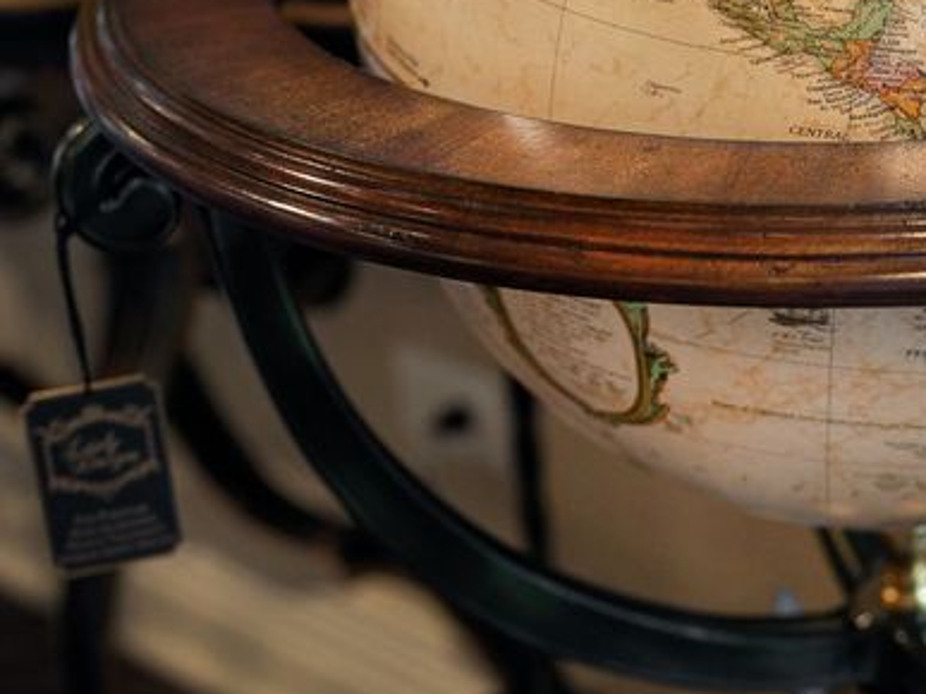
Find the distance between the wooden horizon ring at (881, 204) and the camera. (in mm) About 1392 mm
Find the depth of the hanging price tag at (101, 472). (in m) About 1.753 m
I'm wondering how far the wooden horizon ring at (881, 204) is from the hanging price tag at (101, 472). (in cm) About 49.5 cm
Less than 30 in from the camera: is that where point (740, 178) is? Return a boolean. False
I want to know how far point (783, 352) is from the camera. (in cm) About 151.6 cm
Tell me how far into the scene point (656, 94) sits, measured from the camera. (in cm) About 147.7 cm
